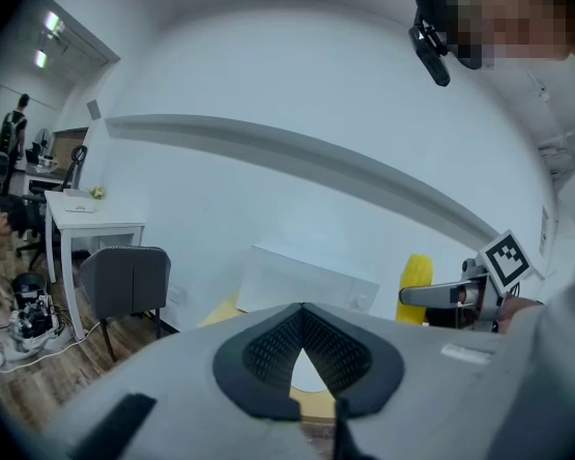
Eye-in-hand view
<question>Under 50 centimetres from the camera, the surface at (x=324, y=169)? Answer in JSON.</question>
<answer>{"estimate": false}</answer>
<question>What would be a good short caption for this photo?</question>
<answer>Wide-angle gripper view of a white-walled room</answer>
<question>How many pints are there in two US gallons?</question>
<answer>Two US gallons equal 16 US pints.</answer>
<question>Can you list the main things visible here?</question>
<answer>There is a grey chair, a white table, a wood-look floor, a yellow object, a black-and-white square marker, dark gripper fingers and some people.</answer>
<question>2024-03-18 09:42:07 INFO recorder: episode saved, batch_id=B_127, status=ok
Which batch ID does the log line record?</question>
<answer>B_127</answer>
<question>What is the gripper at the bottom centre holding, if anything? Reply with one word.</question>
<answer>Nothing</answer>
